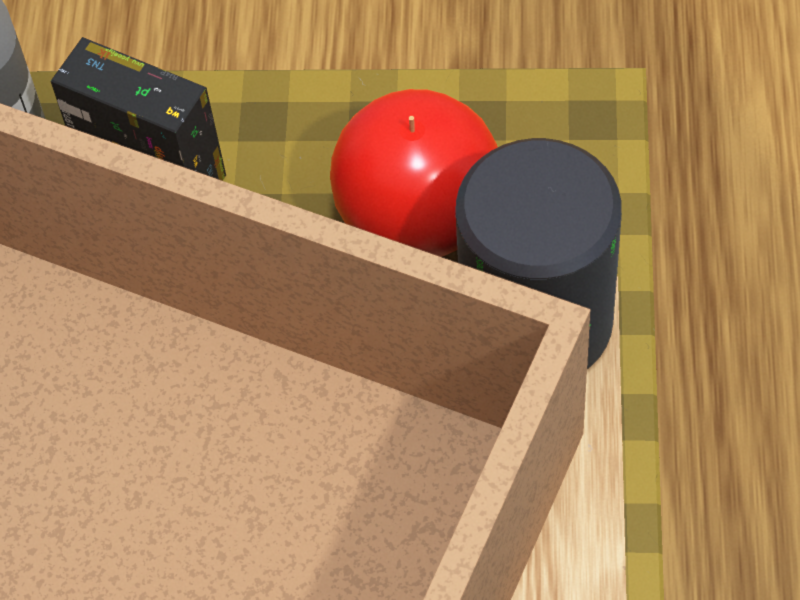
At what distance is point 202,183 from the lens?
929mm

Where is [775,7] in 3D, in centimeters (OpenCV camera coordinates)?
(33.6, -26.1, 186.4)

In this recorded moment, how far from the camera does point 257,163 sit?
107.8cm

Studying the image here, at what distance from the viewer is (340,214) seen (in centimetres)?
101.8

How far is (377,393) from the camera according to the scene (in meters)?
1.004

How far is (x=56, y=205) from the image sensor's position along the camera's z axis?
38.99 inches

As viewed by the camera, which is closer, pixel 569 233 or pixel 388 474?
pixel 569 233

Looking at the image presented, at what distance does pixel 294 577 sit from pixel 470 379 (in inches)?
4.79

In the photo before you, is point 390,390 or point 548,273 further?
point 390,390

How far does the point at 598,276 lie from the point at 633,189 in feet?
0.453

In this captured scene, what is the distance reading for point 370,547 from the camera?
3.162 ft

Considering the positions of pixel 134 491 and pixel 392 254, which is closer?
pixel 392 254

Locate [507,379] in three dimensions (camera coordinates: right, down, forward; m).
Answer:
(0.049, 0.036, 0.944)

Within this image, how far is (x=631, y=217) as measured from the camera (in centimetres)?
105.0

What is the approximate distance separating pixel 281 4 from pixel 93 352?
36.25 inches

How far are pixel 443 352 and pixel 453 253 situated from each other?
0.107 metres

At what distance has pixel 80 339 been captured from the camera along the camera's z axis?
1027 mm
